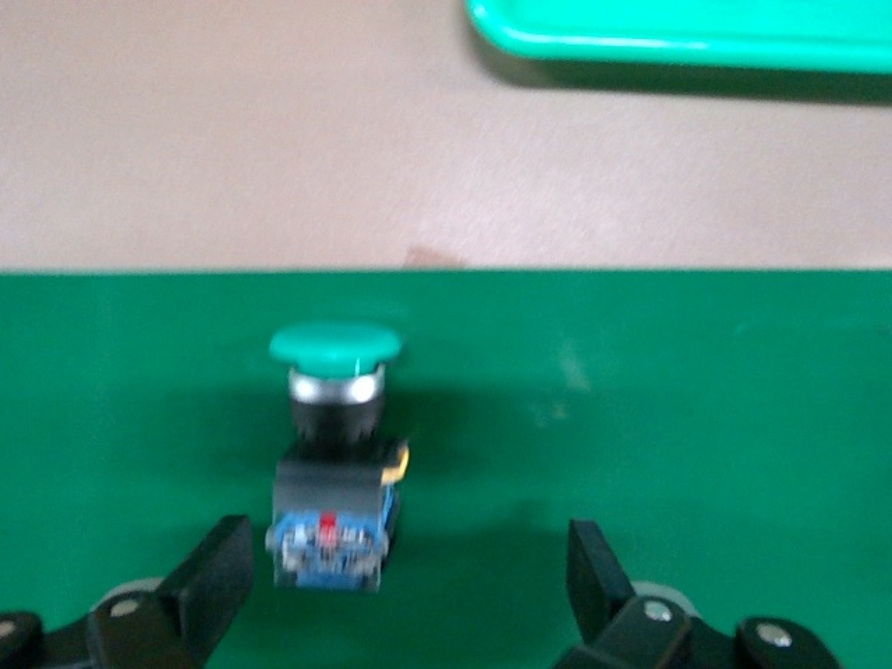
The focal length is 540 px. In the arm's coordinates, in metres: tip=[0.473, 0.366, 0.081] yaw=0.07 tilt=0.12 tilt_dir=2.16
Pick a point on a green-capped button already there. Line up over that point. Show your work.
Green-capped button already there: pixel (332, 349)
Spot straight below the gripper: (420, 512)
Gap right in the picture: about -0.024 m
Gap up in the picture: about 0.057 m
Picture right, in the arm's axes = (cos(yaw), sin(yaw)) = (cos(0.07), sin(0.07)) = (0.998, 0.070)
Picture up, in the arm's axes = (-sin(yaw), cos(yaw)) = (-0.070, 0.998)
Move = gap right * picture right + gap up * picture up = -0.024 * (0.998, 0.070) + 0.057 * (-0.070, 0.998) = (-0.028, 0.055) m
Goal = tip + move = (0.473, 0.366) + (-0.028, 0.055) = (0.445, 0.421) m
Distance to move = sqrt((-0.028)^2 + 0.055^2) = 0.062 m
Lined up to begin with (within 0.02 m)? 0.062 >= 0.02, so no
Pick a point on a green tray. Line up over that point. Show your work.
Green tray: pixel (838, 35)
Spot straight below the gripper: (420, 512)
Gap right in the picture: about 0.180 m
Gap up in the picture: about 0.188 m
Picture right, in the arm's axes = (cos(yaw), sin(yaw)) = (cos(0.07), sin(0.07)) = (0.998, 0.070)
Picture up, in the arm's axes = (-sin(yaw), cos(yaw)) = (-0.070, 0.998)
Move = gap right * picture right + gap up * picture up = 0.180 * (0.998, 0.070) + 0.188 * (-0.070, 0.998) = (0.166, 0.200) m
Goal = tip + move = (0.473, 0.366) + (0.166, 0.200) = (0.639, 0.566) m
Distance to move = sqrt(0.166^2 + 0.200^2) = 0.260 m
Lined up to begin with (within 0.02 m)? 0.260 >= 0.02, so no
